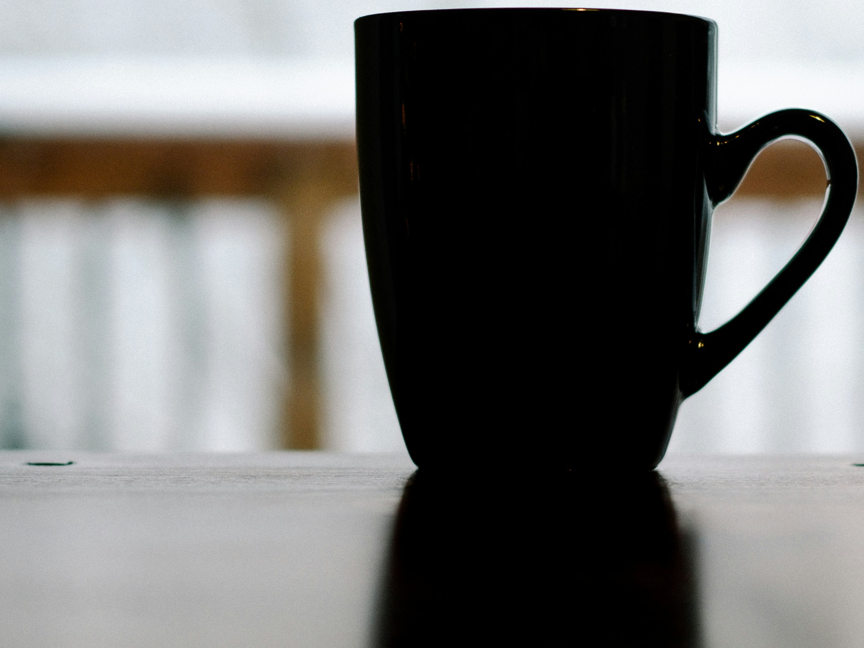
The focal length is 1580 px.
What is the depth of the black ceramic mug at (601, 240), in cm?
40.6
